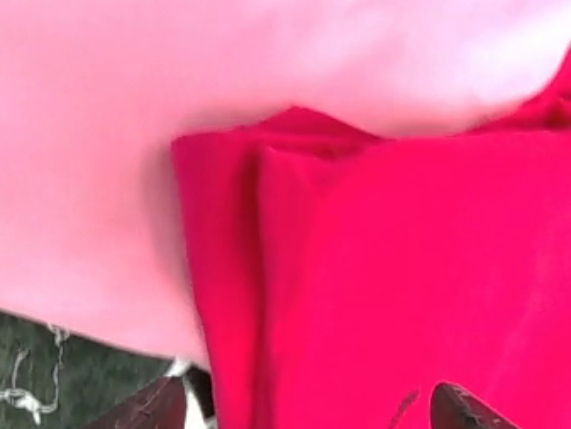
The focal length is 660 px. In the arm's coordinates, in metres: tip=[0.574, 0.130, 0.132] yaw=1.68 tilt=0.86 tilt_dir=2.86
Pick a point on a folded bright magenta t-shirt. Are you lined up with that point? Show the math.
Folded bright magenta t-shirt: at (483, 343)
Going straight down, the gripper lands at: (222, 356)
Gap right in the image ≈ 0.100 m
Gap up in the image ≈ 0.000 m
Image right, in the arm's axes = (cos(yaw), sin(yaw)) = (cos(1.68), sin(1.68)) = (-0.109, 0.994)
Image up, in the arm's axes = (-sin(yaw), cos(yaw)) = (-0.994, -0.109)
Move = gap right × image right + gap up × image up = 0.100 × (-0.109, 0.994) + 0.000 × (-0.994, -0.109) = (-0.011, 0.099) m
New position = tip + move = (0.574, 0.130) + (-0.011, 0.099) = (0.563, 0.229) m
Distance to move = √((-0.011)² + 0.099²) = 0.100 m
Lined up (within 0.02 m)? 0.100 ≥ 0.02, so no
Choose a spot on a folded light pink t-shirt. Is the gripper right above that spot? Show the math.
Folded light pink t-shirt: at (110, 89)
Going straight down, the gripper lands at: (222, 356)
Gap right in the image ≈ -0.032 m
Gap up in the image ≈ 0.083 m
Image right, in the arm's axes = (cos(yaw), sin(yaw)) = (cos(1.68), sin(1.68)) = (-0.109, 0.994)
Image up, in the arm's axes = (-sin(yaw), cos(yaw)) = (-0.994, -0.109)
Move = gap right × image right + gap up × image up = -0.032 × (-0.109, 0.994) + 0.083 × (-0.994, -0.109) = (-0.079, -0.041) m
New position = tip + move = (0.574, 0.130) + (-0.079, -0.041) = (0.495, 0.089) m
Distance to move = √((-0.079)² + (-0.041)²) = 0.089 m
Lined up (within 0.02 m)? 0.089 ≥ 0.02, so no
